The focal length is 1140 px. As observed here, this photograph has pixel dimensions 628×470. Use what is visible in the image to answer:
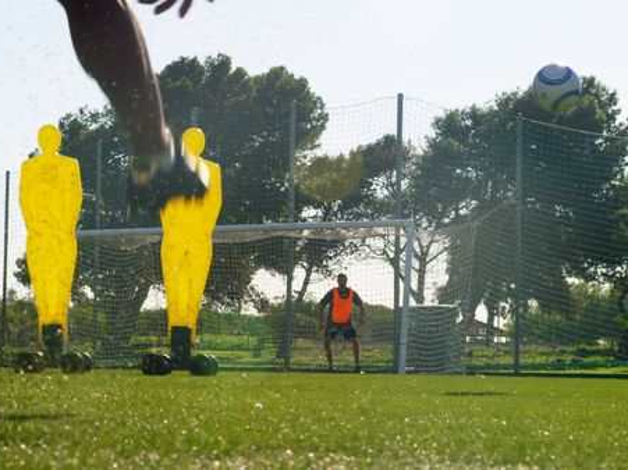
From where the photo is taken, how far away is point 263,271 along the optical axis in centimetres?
1640

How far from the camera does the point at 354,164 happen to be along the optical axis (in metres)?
19.8

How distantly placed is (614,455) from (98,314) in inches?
545

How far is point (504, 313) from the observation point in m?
17.1

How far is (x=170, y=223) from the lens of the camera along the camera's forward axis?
872cm

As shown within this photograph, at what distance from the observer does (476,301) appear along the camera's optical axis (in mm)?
17500

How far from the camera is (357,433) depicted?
9.04ft

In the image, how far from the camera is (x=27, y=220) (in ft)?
29.9

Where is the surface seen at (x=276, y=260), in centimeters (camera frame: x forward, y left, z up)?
(1615, 53, -36)

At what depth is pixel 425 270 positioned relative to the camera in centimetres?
1568

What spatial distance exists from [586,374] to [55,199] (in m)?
8.51

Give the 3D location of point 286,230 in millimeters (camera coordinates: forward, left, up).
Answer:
(14972, 365, 64)

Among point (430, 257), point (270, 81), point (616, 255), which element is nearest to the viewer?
point (430, 257)

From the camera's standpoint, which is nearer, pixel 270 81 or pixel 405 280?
pixel 405 280

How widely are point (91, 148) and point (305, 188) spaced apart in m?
3.57

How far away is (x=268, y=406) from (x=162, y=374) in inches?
225

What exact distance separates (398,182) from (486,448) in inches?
506

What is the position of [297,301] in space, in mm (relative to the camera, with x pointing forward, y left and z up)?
(16092, 236, -932)

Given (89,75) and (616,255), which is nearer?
(89,75)

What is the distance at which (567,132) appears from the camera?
19501 mm

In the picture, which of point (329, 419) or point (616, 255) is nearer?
point (329, 419)

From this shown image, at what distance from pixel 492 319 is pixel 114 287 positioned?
236 inches

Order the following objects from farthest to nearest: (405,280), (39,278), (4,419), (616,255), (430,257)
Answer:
(616,255)
(430,257)
(405,280)
(39,278)
(4,419)
